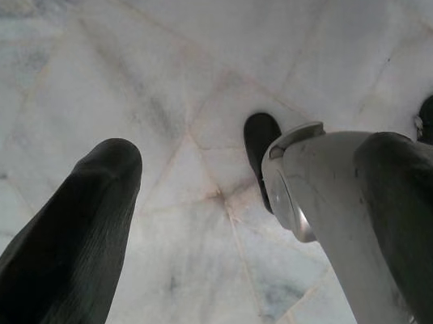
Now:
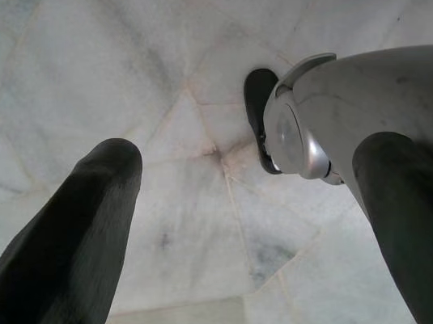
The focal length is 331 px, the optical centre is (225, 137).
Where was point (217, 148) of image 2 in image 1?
[220, 191]
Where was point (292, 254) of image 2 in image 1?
[301, 293]
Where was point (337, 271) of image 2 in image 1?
[348, 310]
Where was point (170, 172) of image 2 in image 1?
[175, 216]
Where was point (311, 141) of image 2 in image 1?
[301, 212]
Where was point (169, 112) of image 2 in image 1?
[172, 158]
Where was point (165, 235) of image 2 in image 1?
[173, 279]
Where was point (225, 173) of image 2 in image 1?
[229, 215]
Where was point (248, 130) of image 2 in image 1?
[249, 172]
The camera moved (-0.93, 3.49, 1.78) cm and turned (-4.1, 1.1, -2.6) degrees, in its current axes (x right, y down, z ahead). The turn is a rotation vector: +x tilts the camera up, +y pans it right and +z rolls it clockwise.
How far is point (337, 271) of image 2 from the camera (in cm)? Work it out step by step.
Same point in image 1: (348, 310)
Lens distortion: small
Corrected for the turn = (348, 310) rotated by (4.1, -1.1, 2.6) degrees = (330, 285)
Parallax in y = 285 - 271 = 14 px
Pixels from centre = 285 - 137 = 148 px
Depth = (focal length · move down - pixels from centre · move ahead) / parallax = (331 · 3.49 - 148 · 1.78) / 14 = (1155.19 - 263.44) / 14 = 891.75 / 14 = 63.7 cm
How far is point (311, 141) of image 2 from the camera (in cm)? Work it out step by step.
Same point in image 1: (301, 212)
Lens distortion: small
Corrected for the turn = (301, 212) rotated by (4.1, -1.1, 2.6) degrees = (290, 190)
Parallax in y = 190 - 141 = 49 px
Pixels from centre = 190 - 137 = 53 px
Depth = (focal length · move down - pixels from centre · move ahead) / parallax = (331 · 3.49 - 53 · 1.78) / 49 = (1155.19 - 94.34) / 49 = 1060.85 / 49 = 21.6 cm
